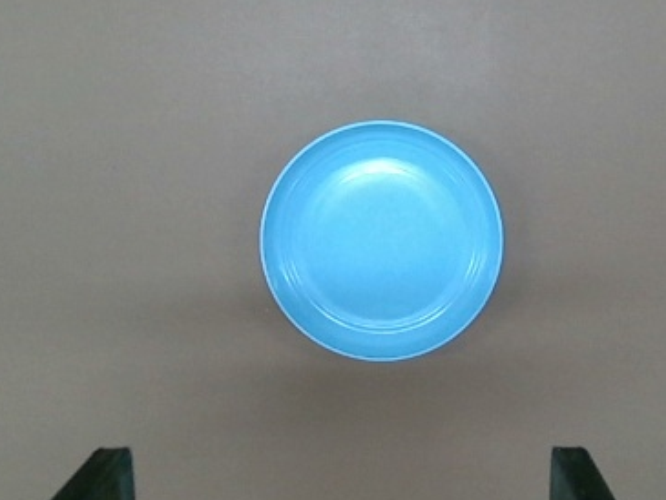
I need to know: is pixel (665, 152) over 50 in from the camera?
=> no
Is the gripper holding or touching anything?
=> No, the gripper's jaws are open and aren't holding or touching any object.
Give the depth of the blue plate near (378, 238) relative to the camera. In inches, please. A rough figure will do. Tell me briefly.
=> The depth at the blue plate near (378, 238) is 23 in.
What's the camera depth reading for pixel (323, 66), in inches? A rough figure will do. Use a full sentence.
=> Seen from the camera, pixel (323, 66) lies at a depth of 23 in.
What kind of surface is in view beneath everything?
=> It is a plain, flat, greyish-brown surface.
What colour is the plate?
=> The plate is light blue.
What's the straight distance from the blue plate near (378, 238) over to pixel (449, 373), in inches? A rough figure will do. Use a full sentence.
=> Between the blue plate near (378, 238) and pixel (449, 373), the distance is 5 in.
